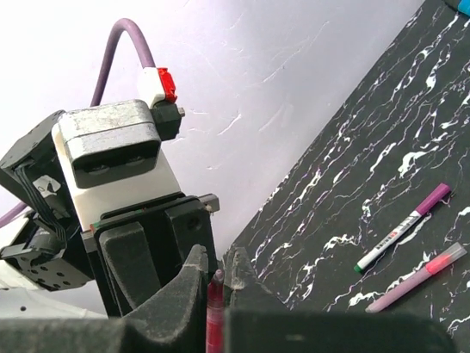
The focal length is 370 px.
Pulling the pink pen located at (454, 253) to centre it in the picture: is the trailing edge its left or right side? right
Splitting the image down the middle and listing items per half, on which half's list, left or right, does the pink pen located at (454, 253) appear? right
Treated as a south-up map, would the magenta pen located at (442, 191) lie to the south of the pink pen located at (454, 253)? yes
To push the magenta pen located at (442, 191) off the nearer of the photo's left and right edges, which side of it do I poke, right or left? left
